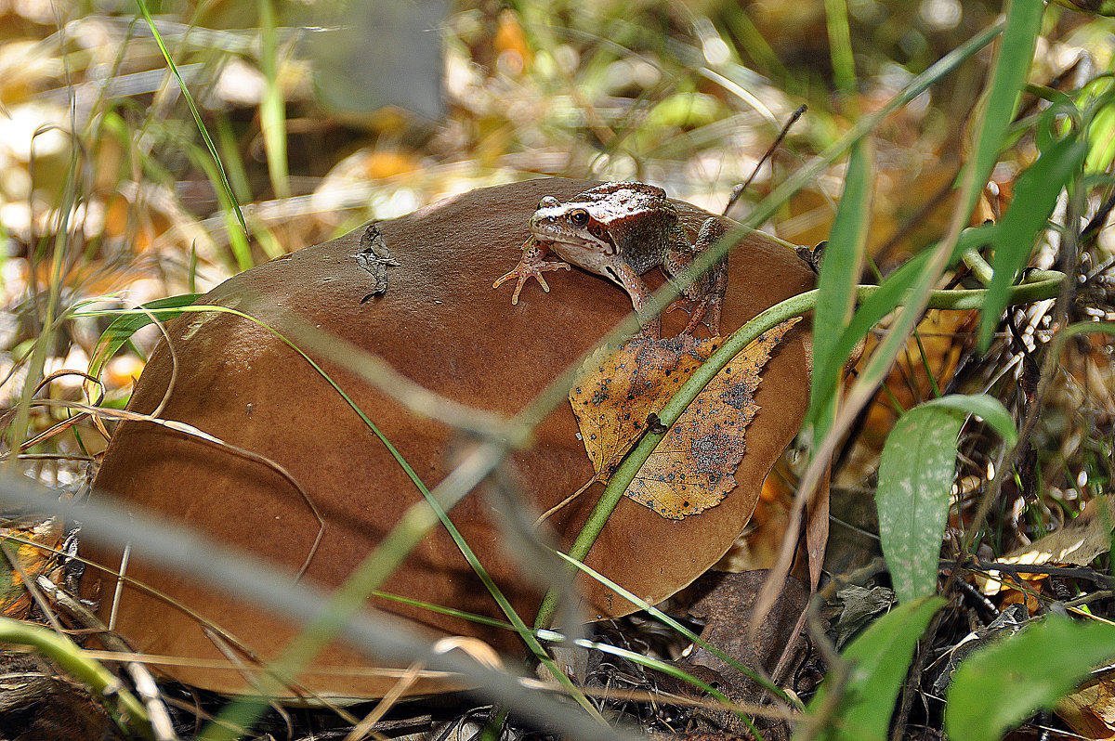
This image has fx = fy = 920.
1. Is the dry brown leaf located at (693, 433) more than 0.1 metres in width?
no
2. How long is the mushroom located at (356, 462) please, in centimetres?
16.6 centimetres
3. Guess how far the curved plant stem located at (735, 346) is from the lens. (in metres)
0.199 metres
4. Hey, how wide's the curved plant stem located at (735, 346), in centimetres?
0.3 centimetres
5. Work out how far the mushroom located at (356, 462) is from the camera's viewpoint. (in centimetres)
19.7 centimetres
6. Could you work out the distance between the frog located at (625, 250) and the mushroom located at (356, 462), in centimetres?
8.1 centimetres
